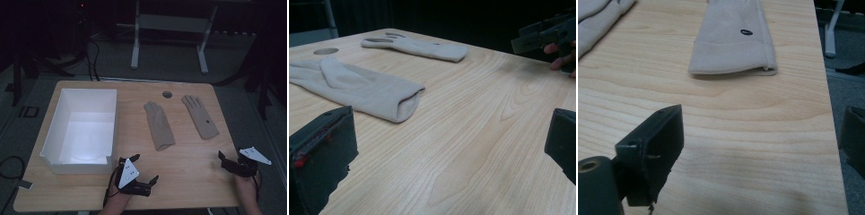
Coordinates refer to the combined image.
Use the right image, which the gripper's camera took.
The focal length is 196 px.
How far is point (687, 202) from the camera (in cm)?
11.1
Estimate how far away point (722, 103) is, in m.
0.166
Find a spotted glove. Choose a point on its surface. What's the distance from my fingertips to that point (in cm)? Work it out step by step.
Where the fingertips would meet: at (757, 118), depth: about 11.2 cm
Spotted glove: at (735, 40), depth: about 21.5 cm
Forward = object depth - fingertip depth = 21.5 - 11.2 = 10.3 cm
Right of the fingertips: about -1.6 cm
Down from the fingertips: about -8.0 cm
Straight-line distance = sqrt(forward^2 + right^2 + down^2) = sqrt(10.3^2 + (-1.6)^2 + (-8.0)^2) = 13.1 cm
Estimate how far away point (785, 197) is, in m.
0.114
